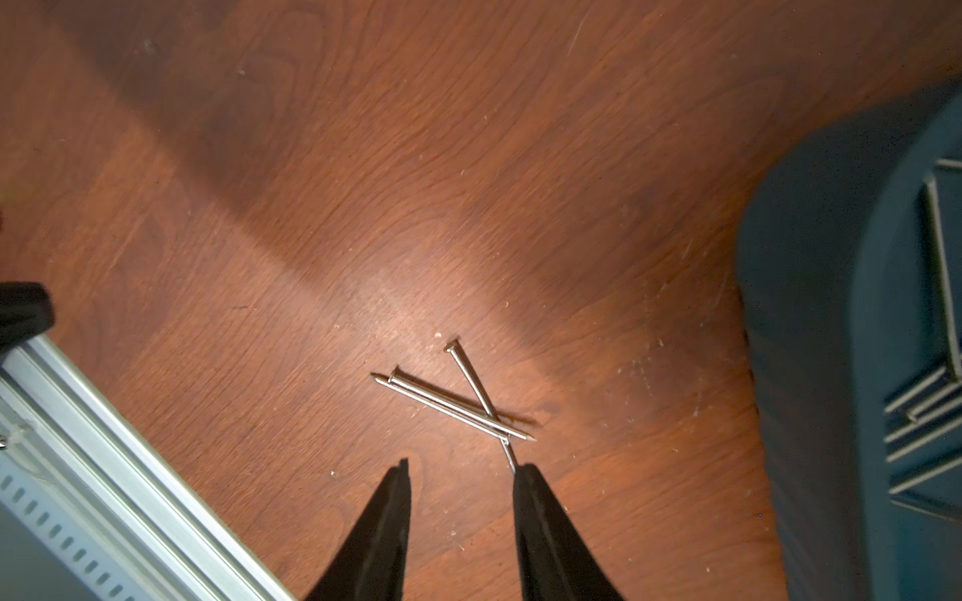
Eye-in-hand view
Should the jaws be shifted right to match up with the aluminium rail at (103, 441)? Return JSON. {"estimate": false}
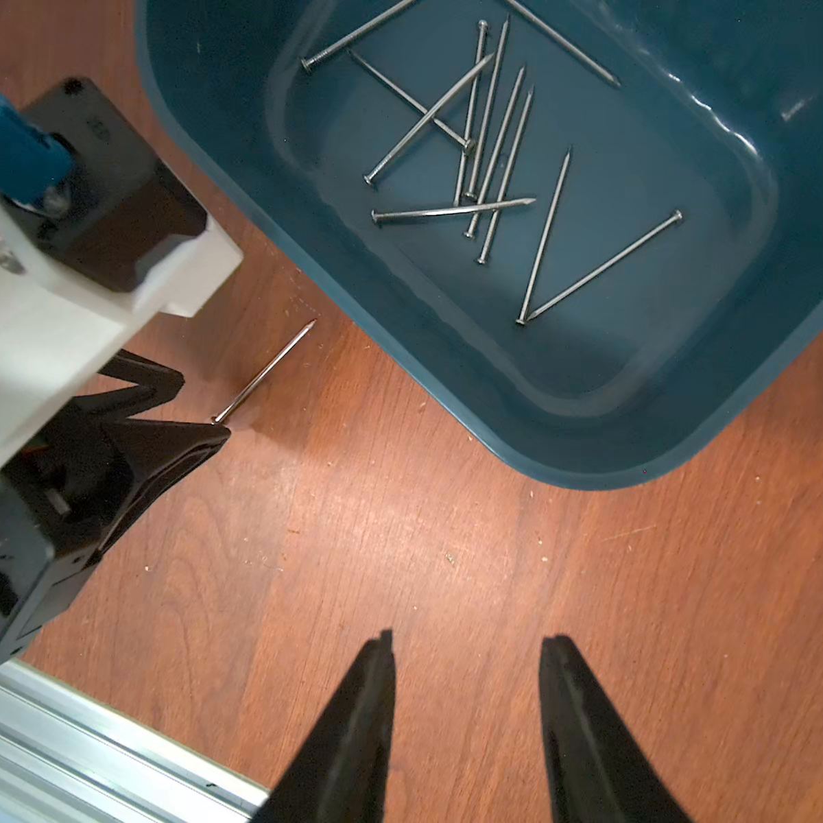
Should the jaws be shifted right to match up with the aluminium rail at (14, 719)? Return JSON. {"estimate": false}
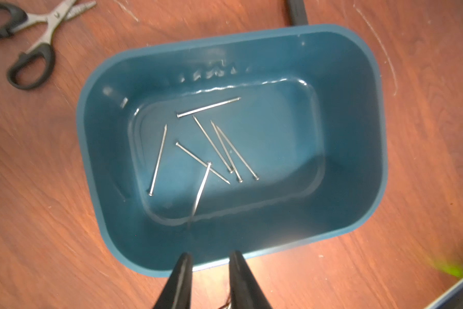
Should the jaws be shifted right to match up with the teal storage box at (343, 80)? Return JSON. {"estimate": true}
